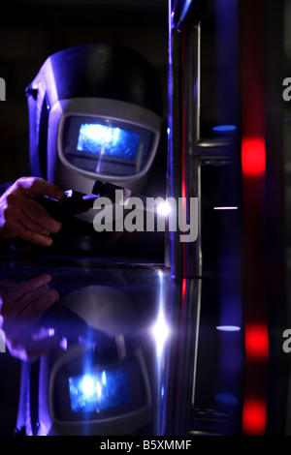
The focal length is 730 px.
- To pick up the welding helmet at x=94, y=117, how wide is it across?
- Edge to edge, the welding helmet at x=94, y=117 spans 0.22 meters.
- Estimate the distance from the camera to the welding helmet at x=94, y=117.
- Measured from the camera, the welding helmet at x=94, y=117 is 1.20 meters away.
